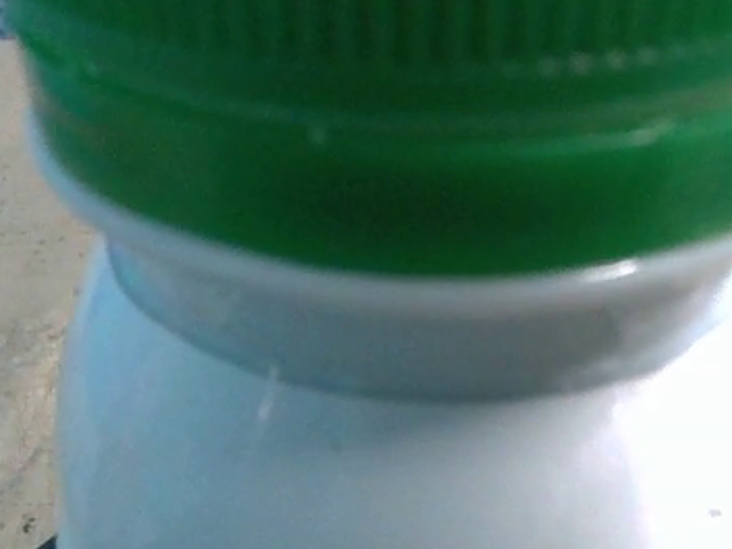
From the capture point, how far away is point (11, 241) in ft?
1.262

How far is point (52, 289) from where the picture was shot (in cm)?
35.0

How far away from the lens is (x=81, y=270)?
0.358m

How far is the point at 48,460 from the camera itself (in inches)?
10.67

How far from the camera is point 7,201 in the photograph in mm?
415

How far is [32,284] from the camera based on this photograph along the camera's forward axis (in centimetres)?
35.3
